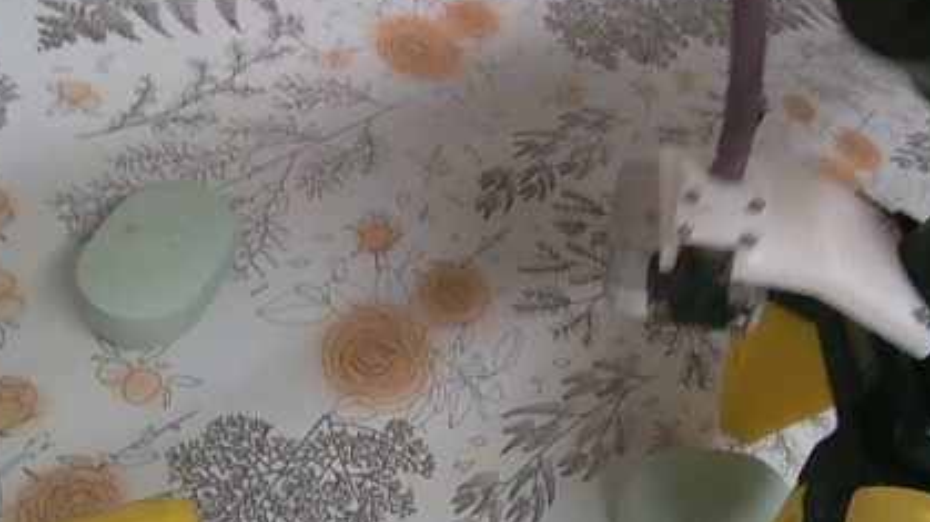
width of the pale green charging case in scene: 2.3 in
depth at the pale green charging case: 10.9 in
